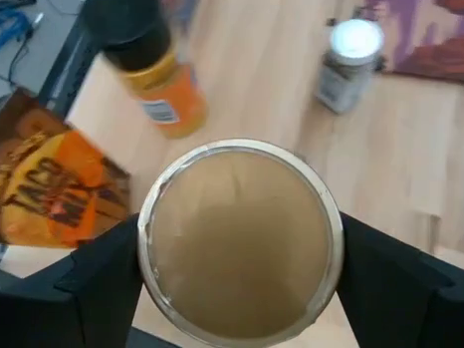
1. What's the spacing between the jaw tips and the taco seasoning packet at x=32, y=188 (inches)? No need to be exact. Digits only.
5
